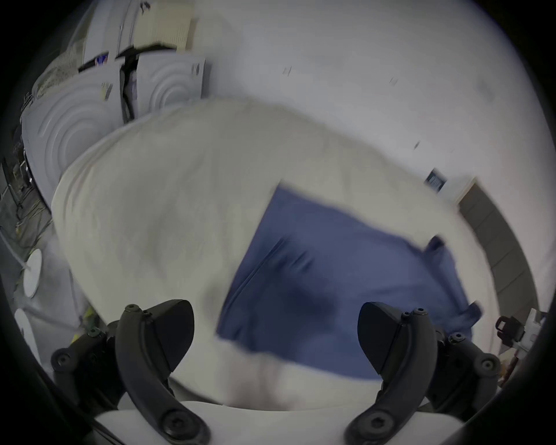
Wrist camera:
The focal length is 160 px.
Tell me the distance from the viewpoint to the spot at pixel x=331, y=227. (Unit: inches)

Looks like 12.5 inches.

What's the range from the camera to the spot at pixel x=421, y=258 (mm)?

335 millimetres from the camera.

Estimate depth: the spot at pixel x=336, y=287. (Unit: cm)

Around 23.7 centimetres.

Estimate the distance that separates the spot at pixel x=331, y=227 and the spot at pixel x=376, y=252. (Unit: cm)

Looks like 11.7 centimetres.

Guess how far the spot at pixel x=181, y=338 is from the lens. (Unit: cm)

The camera is 6.5 centimetres from the spot at pixel x=181, y=338.

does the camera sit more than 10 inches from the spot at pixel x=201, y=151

Yes

